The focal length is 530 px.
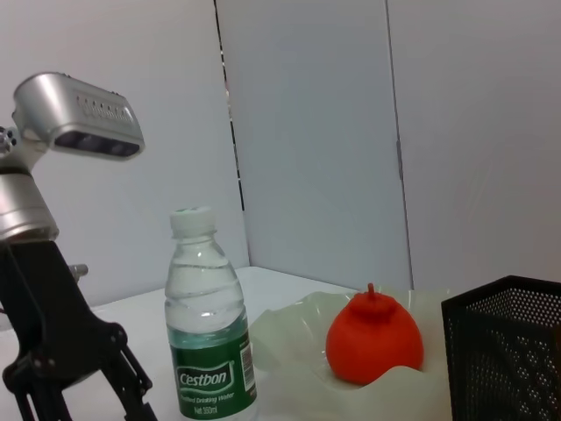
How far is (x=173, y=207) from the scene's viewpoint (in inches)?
36.23

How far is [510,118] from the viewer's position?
0.522 metres

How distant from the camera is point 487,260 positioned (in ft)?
1.883

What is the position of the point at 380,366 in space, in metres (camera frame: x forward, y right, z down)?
(0.449, 0.080, 0.130)

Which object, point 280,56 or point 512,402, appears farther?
point 280,56

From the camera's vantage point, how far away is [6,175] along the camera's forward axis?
378mm

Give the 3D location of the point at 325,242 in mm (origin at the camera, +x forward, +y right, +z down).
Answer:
(804, 60, 47)

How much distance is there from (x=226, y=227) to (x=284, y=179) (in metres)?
0.175

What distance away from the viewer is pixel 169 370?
1.814ft

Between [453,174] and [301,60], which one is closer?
[453,174]

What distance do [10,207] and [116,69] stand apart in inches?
21.57

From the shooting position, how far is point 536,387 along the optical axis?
0.927 ft

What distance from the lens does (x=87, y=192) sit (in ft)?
2.763

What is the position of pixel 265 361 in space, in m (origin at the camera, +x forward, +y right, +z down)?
(0.428, -0.017, 0.121)

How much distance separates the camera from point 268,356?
440 mm

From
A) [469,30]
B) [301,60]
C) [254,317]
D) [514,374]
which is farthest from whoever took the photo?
[301,60]

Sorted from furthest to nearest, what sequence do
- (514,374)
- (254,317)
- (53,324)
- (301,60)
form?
(301,60) → (254,317) → (53,324) → (514,374)

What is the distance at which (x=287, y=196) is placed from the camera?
0.868 metres

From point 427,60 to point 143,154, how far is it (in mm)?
498

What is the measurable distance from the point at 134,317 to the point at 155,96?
0.368m

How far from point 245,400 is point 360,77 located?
440mm

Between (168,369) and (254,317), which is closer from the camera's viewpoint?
(168,369)

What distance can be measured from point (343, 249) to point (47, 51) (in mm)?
530
